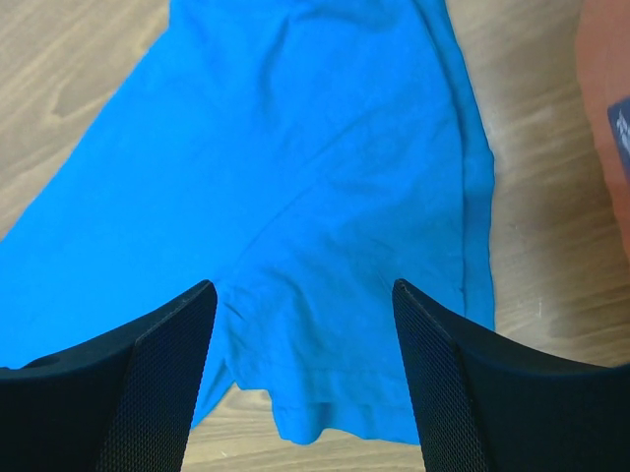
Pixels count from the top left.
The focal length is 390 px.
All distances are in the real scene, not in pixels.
The estimated distance from the point at (283, 50) to the point at (69, 140) is 0.208 m.
The estimated distance from the point at (238, 83) to the point at (310, 407) is 0.229 m.
The estimated distance from the point at (364, 239) to the point at (295, 128) is 0.085 m.
In this image, the depth of the point at (506, 414) is roughly 0.061 m.
Relative to the camera, the point at (310, 407) sits at a depth of 0.269 m.
Seen from the camera, the point at (283, 50) lies at a depth of 0.247 m.
